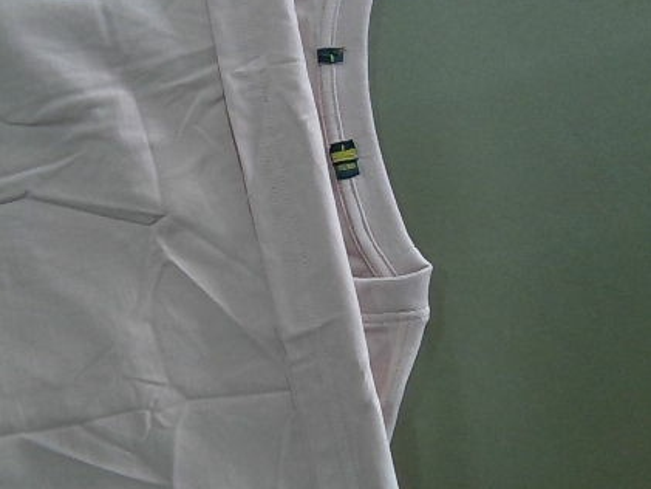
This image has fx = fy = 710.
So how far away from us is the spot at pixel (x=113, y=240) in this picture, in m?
0.346 m

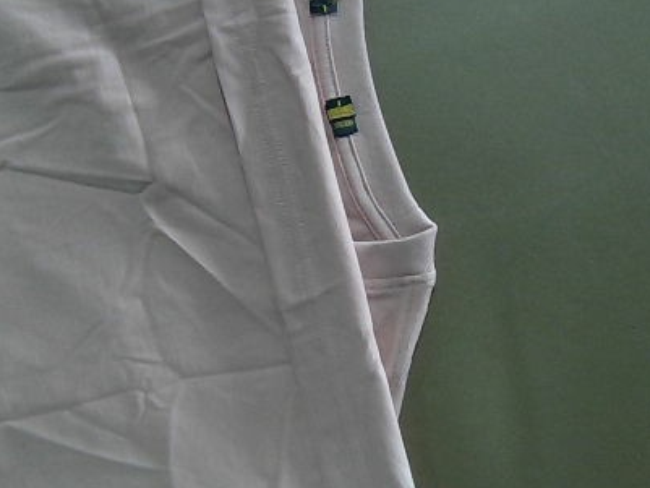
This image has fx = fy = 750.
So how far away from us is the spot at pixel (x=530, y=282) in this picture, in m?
0.313 m

